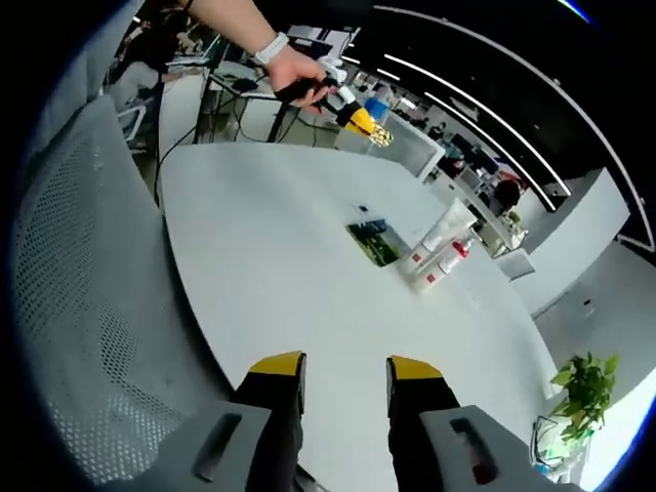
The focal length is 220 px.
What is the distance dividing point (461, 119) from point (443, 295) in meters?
5.976

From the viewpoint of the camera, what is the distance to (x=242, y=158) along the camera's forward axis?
43.8cm

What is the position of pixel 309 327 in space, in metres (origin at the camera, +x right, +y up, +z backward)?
(-0.042, -0.091, -0.267)

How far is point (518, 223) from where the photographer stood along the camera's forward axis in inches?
164.06

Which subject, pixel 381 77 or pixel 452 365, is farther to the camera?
pixel 381 77

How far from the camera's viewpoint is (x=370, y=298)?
0.351 m

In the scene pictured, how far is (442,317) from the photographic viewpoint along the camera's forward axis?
1.366 ft

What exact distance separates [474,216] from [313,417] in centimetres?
41.3

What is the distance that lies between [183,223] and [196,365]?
206 mm

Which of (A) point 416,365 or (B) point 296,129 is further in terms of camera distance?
(B) point 296,129

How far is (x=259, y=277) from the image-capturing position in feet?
0.911

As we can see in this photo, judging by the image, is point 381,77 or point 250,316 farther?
point 381,77

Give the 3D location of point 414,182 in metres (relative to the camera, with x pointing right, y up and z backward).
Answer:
(0.365, 0.371, -1.000)

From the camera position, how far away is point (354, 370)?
0.254 m

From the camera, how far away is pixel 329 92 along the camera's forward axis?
0.281 meters

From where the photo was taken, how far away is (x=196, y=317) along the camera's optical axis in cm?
19.9

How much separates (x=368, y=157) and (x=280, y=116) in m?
0.439

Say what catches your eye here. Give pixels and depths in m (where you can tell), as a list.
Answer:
- dark green box (374, 243): 0.455 m
- white tube (443, 227): 0.380 m
- white table (286, 256): 0.324 m
- red cap (459, 249): 0.363 m
- potted plant (586, 386)
